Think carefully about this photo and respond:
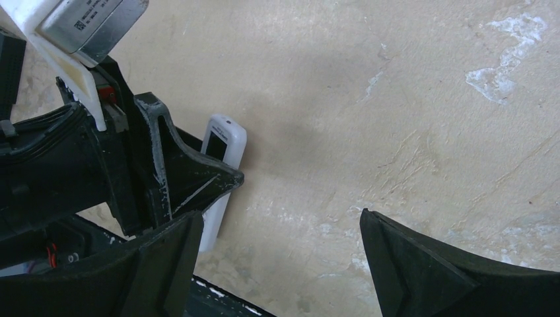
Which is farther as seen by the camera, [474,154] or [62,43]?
[474,154]

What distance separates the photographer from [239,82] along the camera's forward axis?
28.1 cm

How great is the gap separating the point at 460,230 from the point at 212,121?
8.55 inches

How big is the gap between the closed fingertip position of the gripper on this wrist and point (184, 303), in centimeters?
6.0

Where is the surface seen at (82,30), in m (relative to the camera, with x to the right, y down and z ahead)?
(-0.087, -0.056, 0.121)

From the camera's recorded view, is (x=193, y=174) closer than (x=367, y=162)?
Yes

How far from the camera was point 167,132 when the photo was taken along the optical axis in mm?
154

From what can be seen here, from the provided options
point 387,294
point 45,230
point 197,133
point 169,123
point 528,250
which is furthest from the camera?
point 45,230

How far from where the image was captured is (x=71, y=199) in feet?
0.51

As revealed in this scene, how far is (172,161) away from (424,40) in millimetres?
202

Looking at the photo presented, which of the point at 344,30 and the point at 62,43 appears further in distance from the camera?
the point at 344,30

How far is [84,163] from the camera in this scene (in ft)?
0.51

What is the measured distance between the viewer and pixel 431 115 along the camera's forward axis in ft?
0.71

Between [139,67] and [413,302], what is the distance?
35.6cm

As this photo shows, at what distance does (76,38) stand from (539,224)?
0.29 meters

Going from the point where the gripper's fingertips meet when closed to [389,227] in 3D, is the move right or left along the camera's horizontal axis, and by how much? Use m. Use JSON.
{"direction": "right", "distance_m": 0.042}

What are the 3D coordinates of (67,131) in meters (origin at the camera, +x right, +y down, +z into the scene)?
(-0.115, -0.016, 0.149)

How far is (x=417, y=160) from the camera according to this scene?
223mm

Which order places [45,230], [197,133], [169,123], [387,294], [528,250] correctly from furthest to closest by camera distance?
1. [45,230]
2. [197,133]
3. [528,250]
4. [169,123]
5. [387,294]

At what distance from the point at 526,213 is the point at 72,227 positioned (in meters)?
0.50

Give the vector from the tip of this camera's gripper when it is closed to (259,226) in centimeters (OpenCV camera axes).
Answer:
(-2.4, 3.7, 13.5)

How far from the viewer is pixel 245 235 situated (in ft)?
0.95

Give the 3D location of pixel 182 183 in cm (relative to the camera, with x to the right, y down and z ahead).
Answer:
(-7.0, 1.4, 19.4)

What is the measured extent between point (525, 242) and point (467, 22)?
0.16 m

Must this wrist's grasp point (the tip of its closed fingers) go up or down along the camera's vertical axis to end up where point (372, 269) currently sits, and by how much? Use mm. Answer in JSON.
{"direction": "down", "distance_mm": 22}

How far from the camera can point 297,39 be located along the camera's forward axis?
255 millimetres

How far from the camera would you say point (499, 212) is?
0.20 m
